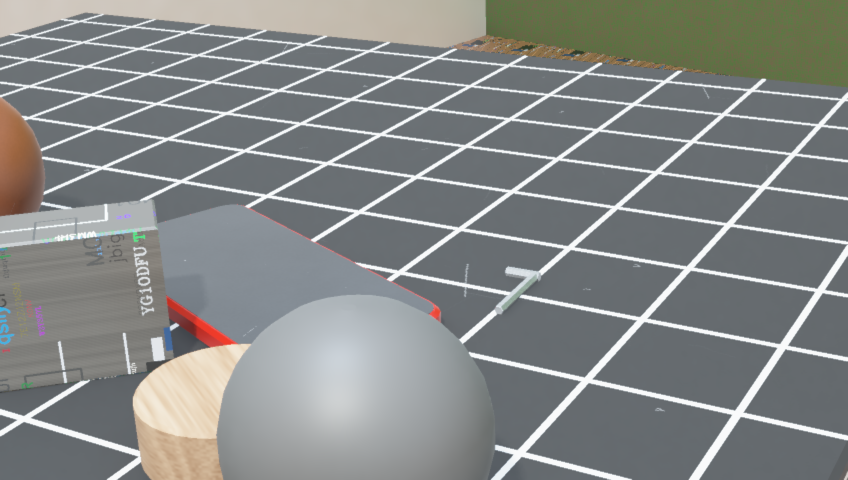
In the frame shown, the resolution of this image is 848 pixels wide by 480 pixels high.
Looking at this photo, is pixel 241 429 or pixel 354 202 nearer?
pixel 241 429

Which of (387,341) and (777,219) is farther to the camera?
(777,219)

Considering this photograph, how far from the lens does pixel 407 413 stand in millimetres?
286

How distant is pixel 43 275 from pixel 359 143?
0.256 metres

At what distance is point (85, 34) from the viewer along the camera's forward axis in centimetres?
88.0

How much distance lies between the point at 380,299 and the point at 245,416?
0.043 metres

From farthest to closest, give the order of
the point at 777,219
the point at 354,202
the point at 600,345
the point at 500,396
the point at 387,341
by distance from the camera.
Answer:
the point at 354,202 → the point at 777,219 → the point at 600,345 → the point at 500,396 → the point at 387,341

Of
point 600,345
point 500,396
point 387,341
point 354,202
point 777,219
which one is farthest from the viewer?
point 354,202

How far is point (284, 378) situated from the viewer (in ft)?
0.953

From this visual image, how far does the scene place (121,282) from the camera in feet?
1.338

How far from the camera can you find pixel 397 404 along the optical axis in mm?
286

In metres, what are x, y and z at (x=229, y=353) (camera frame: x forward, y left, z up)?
(0.386, 0.057, -0.033)

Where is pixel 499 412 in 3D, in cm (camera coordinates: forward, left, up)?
(38.9, -2.2, -5.1)

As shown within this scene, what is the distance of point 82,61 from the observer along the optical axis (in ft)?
2.659

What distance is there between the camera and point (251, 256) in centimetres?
48.7

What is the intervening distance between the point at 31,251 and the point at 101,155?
0.798 ft

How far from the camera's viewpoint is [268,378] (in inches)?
11.53

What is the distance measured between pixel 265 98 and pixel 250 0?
3278 mm

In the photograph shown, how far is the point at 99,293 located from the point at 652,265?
0.201 m

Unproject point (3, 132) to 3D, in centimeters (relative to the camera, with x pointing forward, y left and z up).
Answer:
(47.9, 15.4, 3.9)

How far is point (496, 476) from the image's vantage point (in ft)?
1.172

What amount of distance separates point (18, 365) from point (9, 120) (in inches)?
4.56

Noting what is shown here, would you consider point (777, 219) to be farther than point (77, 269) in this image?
Yes
